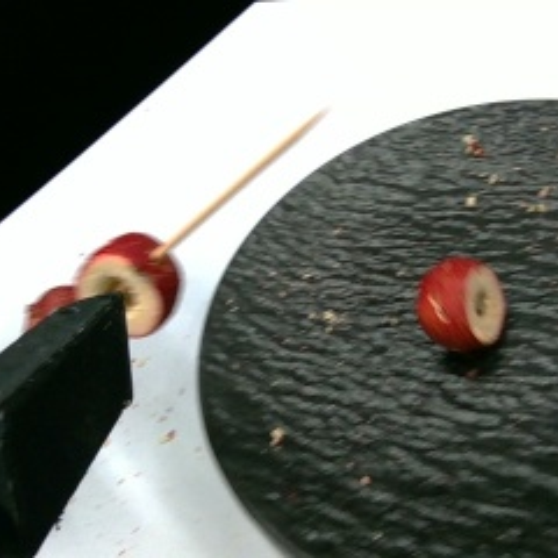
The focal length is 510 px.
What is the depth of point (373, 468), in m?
0.16
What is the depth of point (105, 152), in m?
0.47
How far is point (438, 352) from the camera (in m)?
0.18
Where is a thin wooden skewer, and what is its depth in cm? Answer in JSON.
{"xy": [305, 126], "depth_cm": 33.9}
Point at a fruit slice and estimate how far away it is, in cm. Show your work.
Position in the image: (461, 296)
Endpoints: (461, 256), (461, 352)
Size in pixels = 352 - 256 = 96 px
Physical size ≈ 3.1 cm
Depth = focal length × physical size / size in pixels = 510 × 3.1 / 96 = 16.5 cm
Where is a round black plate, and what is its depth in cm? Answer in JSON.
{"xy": [401, 449], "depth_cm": 16.2}
